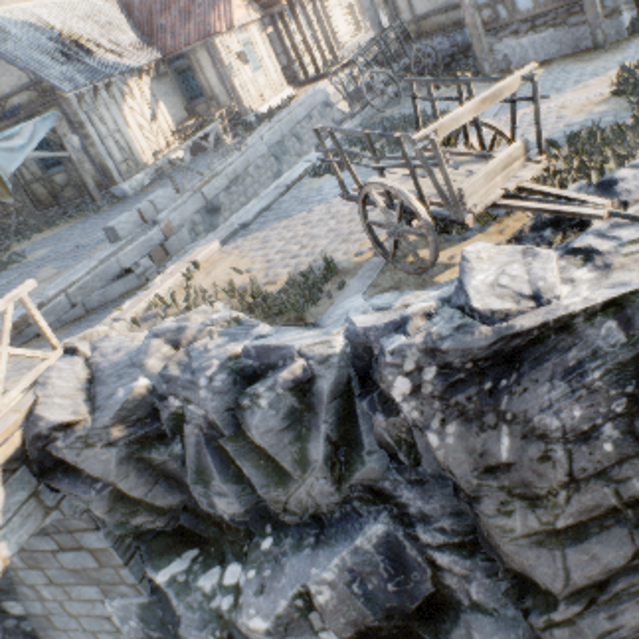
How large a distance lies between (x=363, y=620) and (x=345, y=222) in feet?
17.7

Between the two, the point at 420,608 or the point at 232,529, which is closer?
the point at 420,608

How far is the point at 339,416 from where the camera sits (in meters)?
6.49

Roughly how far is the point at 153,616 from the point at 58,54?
16.6m

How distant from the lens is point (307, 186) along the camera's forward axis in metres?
12.4

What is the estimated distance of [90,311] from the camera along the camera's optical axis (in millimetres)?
13182

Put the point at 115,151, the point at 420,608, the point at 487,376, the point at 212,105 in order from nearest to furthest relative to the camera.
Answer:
1. the point at 487,376
2. the point at 420,608
3. the point at 115,151
4. the point at 212,105

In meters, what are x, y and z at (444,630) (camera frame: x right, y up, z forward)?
(1.31, -3.16, 6.78)

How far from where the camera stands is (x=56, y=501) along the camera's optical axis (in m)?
8.73

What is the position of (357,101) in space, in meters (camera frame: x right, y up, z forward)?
(1.02, 5.83, 16.33)

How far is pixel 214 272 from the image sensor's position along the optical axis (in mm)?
10188

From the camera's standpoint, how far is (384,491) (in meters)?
6.59

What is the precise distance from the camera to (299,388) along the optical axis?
651cm

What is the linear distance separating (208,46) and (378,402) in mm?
19320

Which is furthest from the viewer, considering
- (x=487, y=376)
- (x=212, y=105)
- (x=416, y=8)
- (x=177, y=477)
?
(x=212, y=105)

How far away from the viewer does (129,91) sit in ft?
69.1

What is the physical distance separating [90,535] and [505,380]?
668 cm

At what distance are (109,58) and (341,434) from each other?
18446mm

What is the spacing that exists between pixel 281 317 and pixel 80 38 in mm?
17541

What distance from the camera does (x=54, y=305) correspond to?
12630 millimetres

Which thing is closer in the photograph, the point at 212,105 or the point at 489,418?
the point at 489,418

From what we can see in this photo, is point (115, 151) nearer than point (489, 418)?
No

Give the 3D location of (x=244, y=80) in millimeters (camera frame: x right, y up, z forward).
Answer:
(-2746, 8925, 22932)
